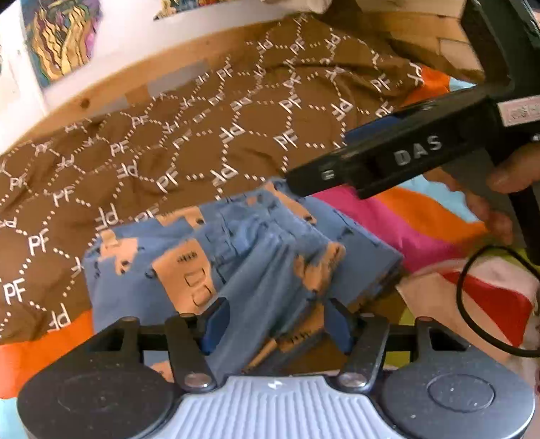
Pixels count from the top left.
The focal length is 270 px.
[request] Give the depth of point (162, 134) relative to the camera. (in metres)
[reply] approx. 0.411 metres
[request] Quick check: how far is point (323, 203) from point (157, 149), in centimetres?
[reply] approx. 26.7 centimetres
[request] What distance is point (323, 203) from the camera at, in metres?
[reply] approx. 0.230 metres
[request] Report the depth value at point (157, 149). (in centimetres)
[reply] approx. 36.1 centimetres
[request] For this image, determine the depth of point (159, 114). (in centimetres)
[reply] approx. 43.6 centimetres
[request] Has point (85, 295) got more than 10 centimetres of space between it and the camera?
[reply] yes
